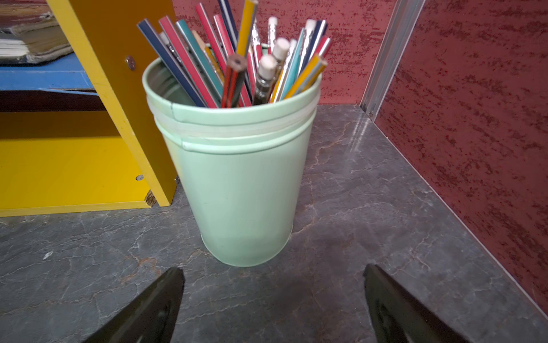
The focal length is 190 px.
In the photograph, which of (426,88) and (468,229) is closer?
(468,229)

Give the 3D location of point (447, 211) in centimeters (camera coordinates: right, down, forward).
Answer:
(22.2, 5.1, 24.1)

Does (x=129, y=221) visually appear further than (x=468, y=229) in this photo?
No

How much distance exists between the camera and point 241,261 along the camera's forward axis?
0.179 metres

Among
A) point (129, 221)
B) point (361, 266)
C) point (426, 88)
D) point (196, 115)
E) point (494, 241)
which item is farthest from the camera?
point (426, 88)

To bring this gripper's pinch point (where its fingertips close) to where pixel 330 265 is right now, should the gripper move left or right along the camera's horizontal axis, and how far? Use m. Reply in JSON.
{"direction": "right", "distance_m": 0.059}

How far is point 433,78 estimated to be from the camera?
322mm

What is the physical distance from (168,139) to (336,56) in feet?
1.354

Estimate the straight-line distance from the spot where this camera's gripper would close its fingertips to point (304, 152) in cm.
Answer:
7.1

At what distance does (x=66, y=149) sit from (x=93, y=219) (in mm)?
138

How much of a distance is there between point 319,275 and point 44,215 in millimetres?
307

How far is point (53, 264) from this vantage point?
0.594 ft

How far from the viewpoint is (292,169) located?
0.402ft

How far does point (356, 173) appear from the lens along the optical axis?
0.921 feet

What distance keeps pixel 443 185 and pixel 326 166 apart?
0.206 m

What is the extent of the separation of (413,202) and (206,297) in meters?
0.263

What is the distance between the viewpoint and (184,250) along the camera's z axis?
7.68 inches

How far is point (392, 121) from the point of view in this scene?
419 mm

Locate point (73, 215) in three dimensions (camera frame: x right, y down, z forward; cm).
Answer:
(-22.2, 5.1, 21.6)

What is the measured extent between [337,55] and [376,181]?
26.9 centimetres

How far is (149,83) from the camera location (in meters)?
0.104

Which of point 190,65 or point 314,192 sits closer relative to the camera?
point 190,65

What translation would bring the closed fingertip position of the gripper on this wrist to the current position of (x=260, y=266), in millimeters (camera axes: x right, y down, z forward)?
(-10, 39, 92)

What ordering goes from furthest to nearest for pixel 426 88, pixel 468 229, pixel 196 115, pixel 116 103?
1. pixel 426 88
2. pixel 468 229
3. pixel 116 103
4. pixel 196 115

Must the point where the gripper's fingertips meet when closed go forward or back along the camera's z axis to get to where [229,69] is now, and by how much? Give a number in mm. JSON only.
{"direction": "back", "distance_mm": 28}

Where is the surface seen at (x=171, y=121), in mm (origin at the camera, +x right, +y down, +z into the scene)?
(-45, -20, 87)

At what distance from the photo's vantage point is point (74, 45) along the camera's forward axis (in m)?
0.118
